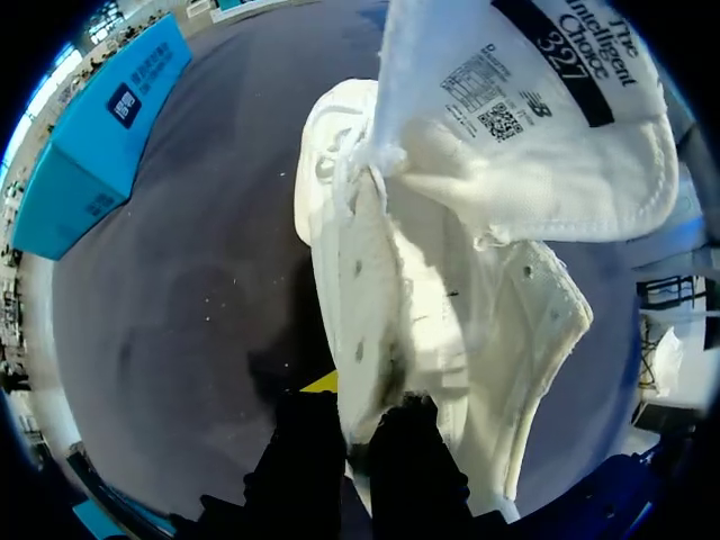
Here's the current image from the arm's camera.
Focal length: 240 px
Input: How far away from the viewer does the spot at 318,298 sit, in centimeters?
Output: 15 cm
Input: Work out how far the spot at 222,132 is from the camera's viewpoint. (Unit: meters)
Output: 0.18 m
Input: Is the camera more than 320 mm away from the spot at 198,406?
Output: no
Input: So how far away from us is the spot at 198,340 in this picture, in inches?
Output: 6 in
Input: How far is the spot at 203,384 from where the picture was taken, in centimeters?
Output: 14 cm
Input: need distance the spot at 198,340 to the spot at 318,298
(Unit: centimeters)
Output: 10 cm
